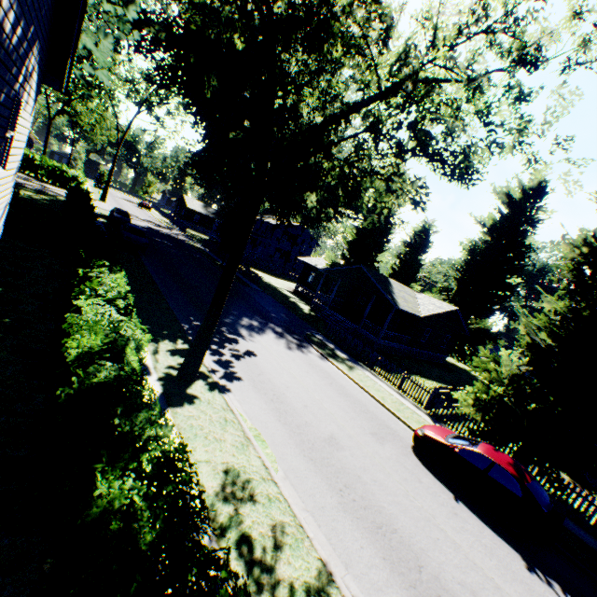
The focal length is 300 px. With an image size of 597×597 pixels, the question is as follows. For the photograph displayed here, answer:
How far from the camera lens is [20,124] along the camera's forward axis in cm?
638

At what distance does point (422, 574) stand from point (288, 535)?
130 inches

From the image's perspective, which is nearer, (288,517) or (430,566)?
(288,517)

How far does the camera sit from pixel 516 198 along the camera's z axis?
35719 mm

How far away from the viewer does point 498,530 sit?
9414 mm

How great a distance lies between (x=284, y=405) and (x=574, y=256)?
1409cm

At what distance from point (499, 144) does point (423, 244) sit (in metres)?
38.7

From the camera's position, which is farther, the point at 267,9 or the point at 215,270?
the point at 215,270

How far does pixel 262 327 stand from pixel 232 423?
1071cm

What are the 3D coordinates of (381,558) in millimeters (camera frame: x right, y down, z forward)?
(1864, 5800, 6664)

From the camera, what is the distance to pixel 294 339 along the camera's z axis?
65.4 ft

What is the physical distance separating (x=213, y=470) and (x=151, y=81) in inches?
1286

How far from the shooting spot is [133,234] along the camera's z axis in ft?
83.8

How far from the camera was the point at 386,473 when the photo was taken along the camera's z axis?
9.80 meters

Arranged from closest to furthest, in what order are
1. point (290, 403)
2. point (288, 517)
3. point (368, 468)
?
point (288, 517), point (368, 468), point (290, 403)

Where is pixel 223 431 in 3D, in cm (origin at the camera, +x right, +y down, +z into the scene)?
(-208, 368, 827)

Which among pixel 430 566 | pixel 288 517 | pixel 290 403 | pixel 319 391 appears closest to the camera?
pixel 288 517

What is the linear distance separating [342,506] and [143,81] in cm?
5553

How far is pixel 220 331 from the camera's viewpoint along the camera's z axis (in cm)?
1567

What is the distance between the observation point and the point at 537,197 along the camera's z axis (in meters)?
35.3

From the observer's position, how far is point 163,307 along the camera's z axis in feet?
50.1

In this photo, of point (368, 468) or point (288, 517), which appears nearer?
point (288, 517)

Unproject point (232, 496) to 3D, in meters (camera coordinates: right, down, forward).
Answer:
(-1.42, 4.27, 6.43)
